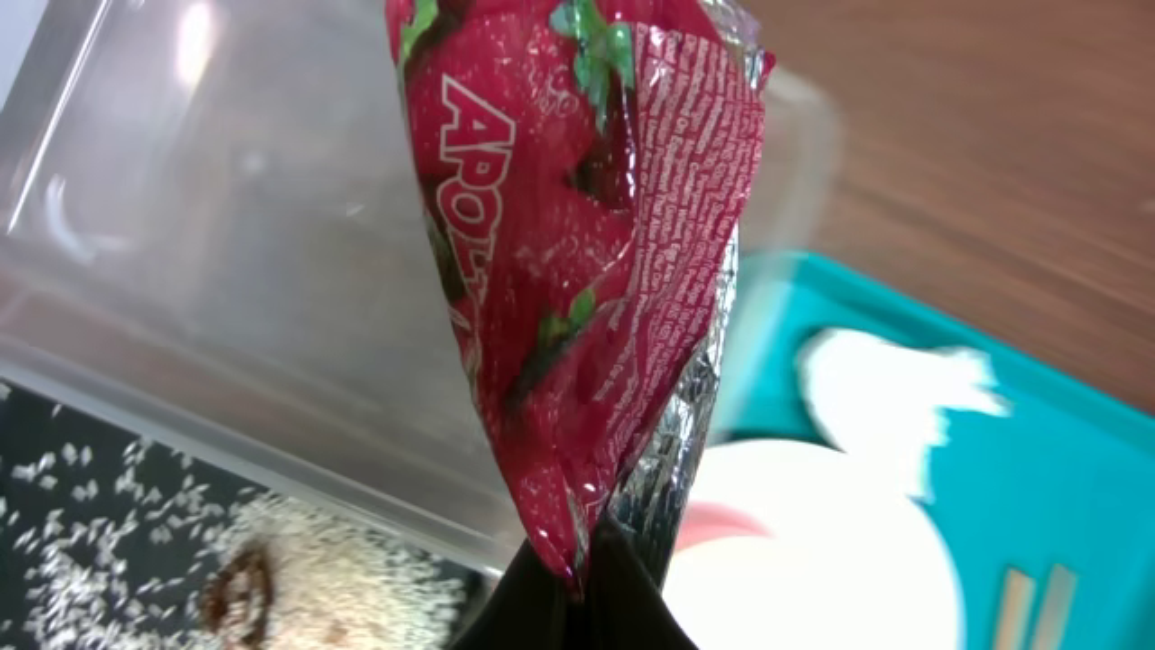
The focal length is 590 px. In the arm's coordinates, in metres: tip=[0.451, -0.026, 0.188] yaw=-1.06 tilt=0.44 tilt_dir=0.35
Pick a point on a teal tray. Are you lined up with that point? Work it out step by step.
Teal tray: at (1040, 472)
Spot straight below the gripper: (547, 385)
Offset right in the picture: about 0.260 m
Offset up in the picture: about -0.046 m
Picture right, in the arm's axes = (cos(yaw), sin(yaw)) = (cos(-1.06), sin(-1.06)) = (0.489, -0.872)
Picture up, in the arm's axes = (-sin(yaw), cos(yaw)) = (0.872, 0.489)
Move = offset right * picture right + offset up * picture up = 0.260 * (0.489, -0.872) + (-0.046) * (0.872, 0.489) = (0.087, -0.249) m
Target = tip + move = (0.451, -0.026) + (0.087, -0.249) = (0.538, -0.275) m
Length of the move = sqrt(0.087^2 + (-0.249)^2) = 0.264 m
Lined up (within 0.02 m)? 0.264 >= 0.02, so no
